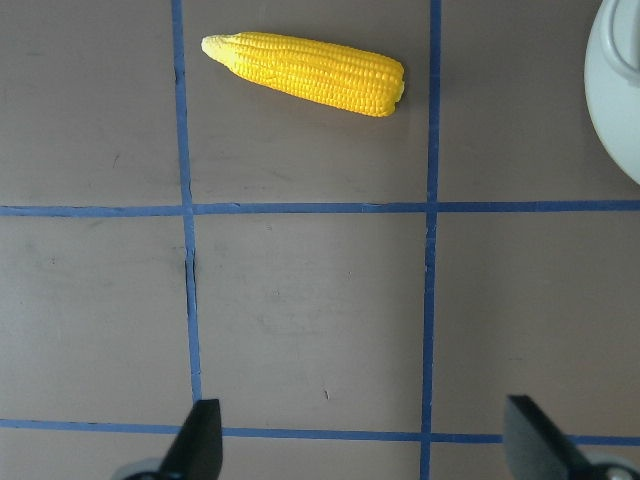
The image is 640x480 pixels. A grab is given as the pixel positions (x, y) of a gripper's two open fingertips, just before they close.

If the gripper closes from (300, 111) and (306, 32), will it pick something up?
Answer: Yes

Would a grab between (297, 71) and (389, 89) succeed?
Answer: No

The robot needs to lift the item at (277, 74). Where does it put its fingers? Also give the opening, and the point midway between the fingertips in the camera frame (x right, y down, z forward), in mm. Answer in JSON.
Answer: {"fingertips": [[292, 108], [312, 31]], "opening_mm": 70, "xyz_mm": [-20, -154, 423]}

